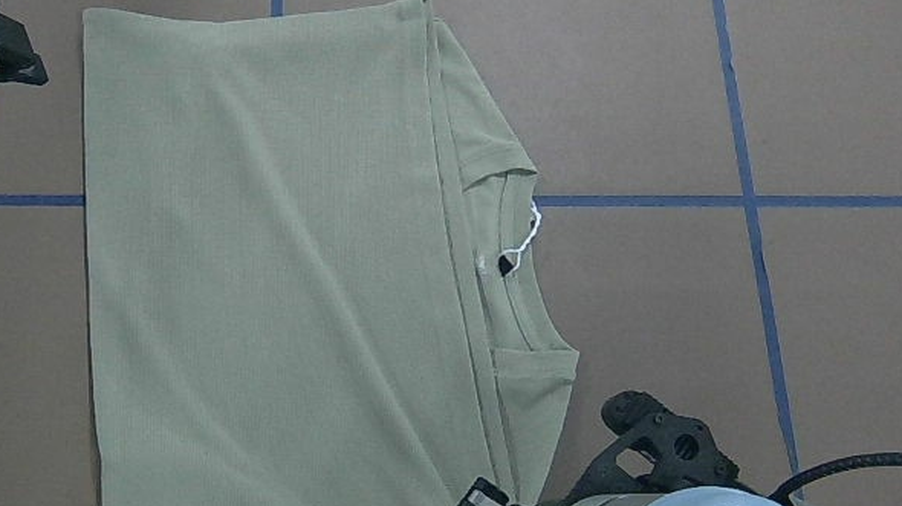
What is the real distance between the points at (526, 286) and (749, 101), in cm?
27.6
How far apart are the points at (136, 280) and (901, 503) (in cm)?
61.7
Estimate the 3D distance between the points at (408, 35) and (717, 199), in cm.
29.8
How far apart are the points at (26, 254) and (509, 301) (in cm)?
39.8
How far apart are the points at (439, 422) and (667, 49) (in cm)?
41.4
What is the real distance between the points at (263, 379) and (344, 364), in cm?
6.5
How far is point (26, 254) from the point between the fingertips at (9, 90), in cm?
16.2
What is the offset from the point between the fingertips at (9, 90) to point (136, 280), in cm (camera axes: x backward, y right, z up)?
-8.9, 7.7, -13.2
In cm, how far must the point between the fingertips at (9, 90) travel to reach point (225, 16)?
26.4
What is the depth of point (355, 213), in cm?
89.1
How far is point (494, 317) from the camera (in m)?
0.85
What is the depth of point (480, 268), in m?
0.87
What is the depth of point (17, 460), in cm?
81.9
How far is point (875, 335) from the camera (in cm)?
86.0
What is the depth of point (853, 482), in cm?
82.0
